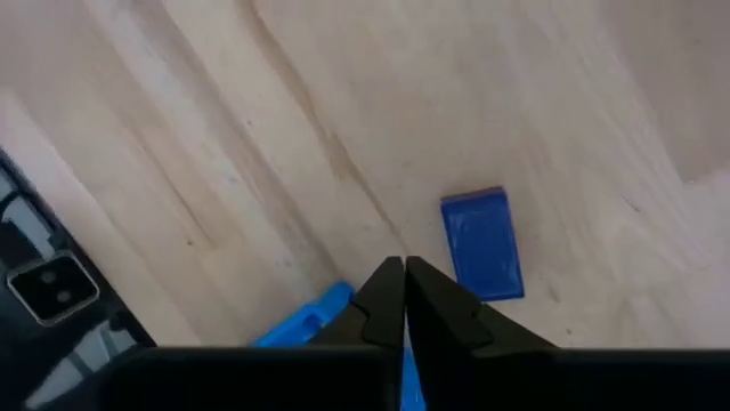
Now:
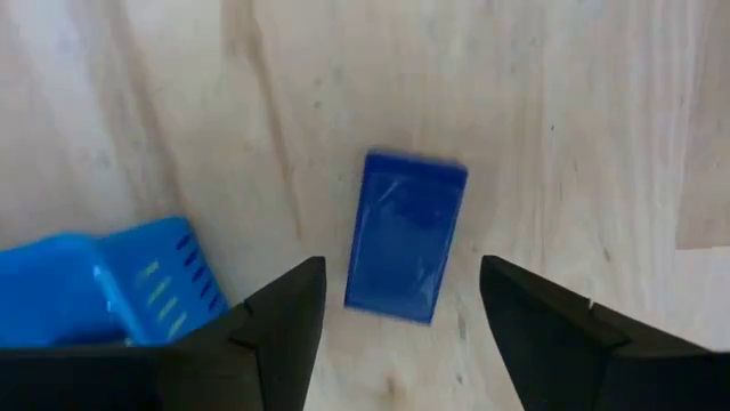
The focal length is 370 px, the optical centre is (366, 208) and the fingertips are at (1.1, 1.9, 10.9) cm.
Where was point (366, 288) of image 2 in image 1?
[472, 287]
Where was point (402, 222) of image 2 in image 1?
[477, 238]
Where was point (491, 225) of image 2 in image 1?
[539, 215]
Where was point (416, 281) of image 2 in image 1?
[504, 271]
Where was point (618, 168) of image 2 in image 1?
[610, 149]
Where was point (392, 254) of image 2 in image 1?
[480, 260]
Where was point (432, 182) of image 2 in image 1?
[486, 206]
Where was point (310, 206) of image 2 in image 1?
[417, 247]
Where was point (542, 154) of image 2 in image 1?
[552, 159]
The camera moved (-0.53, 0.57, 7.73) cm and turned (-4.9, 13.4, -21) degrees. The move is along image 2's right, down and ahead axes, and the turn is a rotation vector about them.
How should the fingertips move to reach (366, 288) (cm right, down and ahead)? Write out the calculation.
Match in image 1: (472, 287)
Lens distortion: small
With the camera's turn undone = (472, 287) rotated by (4.9, -13.4, 21) degrees = (356, 269)
Parallax in y = 269 − 288 = -19 px
Pixels from centre = 269 − 208 = 61 px
Depth = (focal length × move down − pixels from centre × move ahead) / parallax = (370 × 0.57 − 61 × 7.73) / (-19) = (210.9 − 471.53) / (-19) = -260.63 / (-19) = 13.7 cm
Right of the camera = (x − centre x) × depth / focal length = (366 − 366) × 13.7 / 370 = 0.0 cm
Down from the camera = (y − centre y) × depth / focal length = (288 − 208) × 13.7 / 370 = 3.0 cm
Offset = (right, down, depth) − fingertips = (0.0, 3.0, 13.7) − (1.1, 1.9, 10.9) = (-1.1, 1.1, 2.8) cm
Between the fingers? no
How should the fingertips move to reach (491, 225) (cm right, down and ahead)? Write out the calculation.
Match in image 1: (539, 215)
Lens distortion: small
With the camera's turn undone = (539, 215) rotated by (4.9, -13.4, 21) degrees = (436, 226)
Parallax in x = 436 − 491 = -55 px
Pixels from centre = 436 − 366 = 70 px
Depth = (focal length × move right − pixels from centre × move ahead) / parallax = (370 × (-0.53) − 70 × 7.73) / (-55) = (-196.1 − 541.1) / (-55) = -737.2 / (-55) = 13.4 cm
Right of the camera = (x − centre x) × depth / focal length = (491 − 366) × 13.4 / 370 = 4.5 cm
Down from the camera = (y − centre y) × depth / focal length = (225 − 208) × 13.4 / 370 = 0.6 cm
Offset = (right, down, depth) − fingertips = (4.5, 0.6, 13.4) − (1.1, 1.9, 10.9) = (3.4, -1.3, 2.5) cm
Between the fingers? no
